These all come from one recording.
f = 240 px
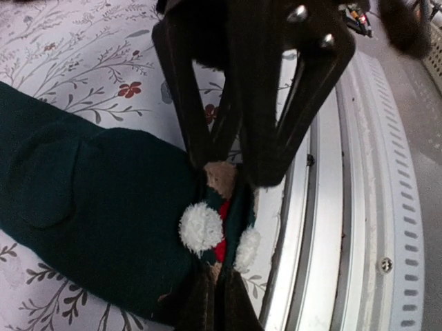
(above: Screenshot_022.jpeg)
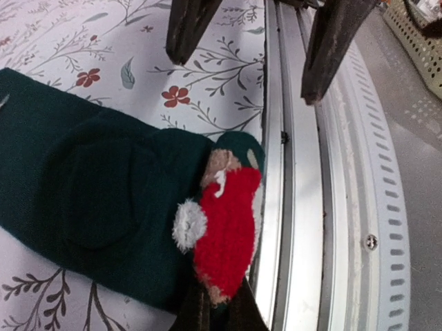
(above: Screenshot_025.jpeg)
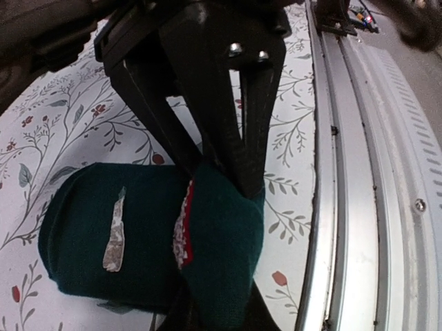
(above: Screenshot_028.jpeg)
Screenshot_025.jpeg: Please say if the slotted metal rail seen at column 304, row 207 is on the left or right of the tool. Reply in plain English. Right, I think.
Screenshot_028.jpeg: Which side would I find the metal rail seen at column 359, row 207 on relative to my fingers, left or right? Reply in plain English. My answer: right.
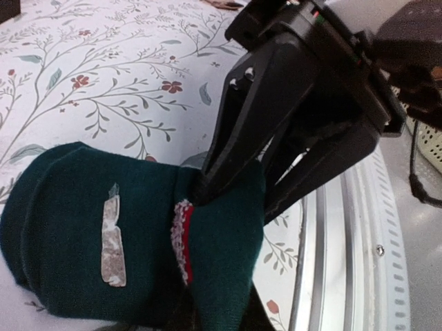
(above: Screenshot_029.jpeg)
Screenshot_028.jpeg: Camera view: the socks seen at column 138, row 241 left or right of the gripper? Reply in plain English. Should be left.
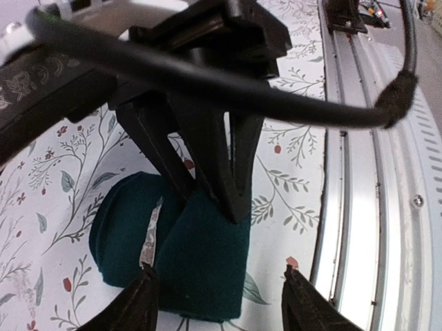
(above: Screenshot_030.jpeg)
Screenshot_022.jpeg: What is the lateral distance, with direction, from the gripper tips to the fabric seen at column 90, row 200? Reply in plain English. 64 mm left, roughly.
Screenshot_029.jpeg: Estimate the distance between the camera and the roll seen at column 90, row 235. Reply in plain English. 88 mm or so.
